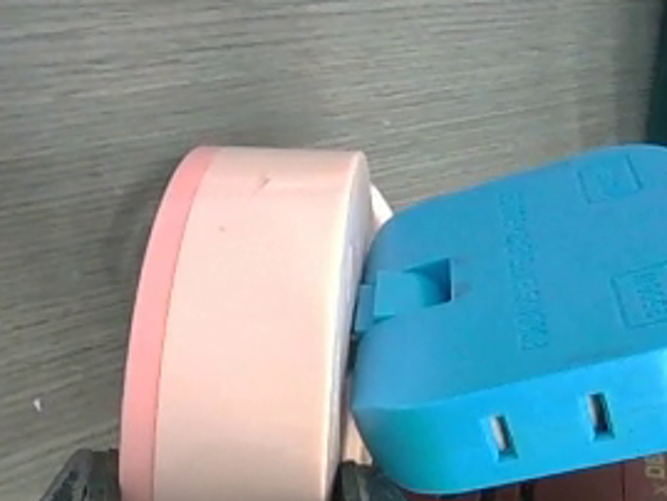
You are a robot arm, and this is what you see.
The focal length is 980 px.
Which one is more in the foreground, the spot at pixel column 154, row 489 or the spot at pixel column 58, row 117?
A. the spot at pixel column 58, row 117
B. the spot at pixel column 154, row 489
B. the spot at pixel column 154, row 489
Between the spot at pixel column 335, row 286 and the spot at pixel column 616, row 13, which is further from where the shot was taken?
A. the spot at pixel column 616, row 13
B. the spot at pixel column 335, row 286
A. the spot at pixel column 616, row 13
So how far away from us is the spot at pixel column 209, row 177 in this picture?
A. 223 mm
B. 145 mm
B. 145 mm
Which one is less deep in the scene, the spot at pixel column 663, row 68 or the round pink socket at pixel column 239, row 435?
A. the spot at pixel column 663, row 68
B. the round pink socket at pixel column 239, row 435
B. the round pink socket at pixel column 239, row 435
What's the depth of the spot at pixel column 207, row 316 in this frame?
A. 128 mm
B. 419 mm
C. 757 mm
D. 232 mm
A. 128 mm
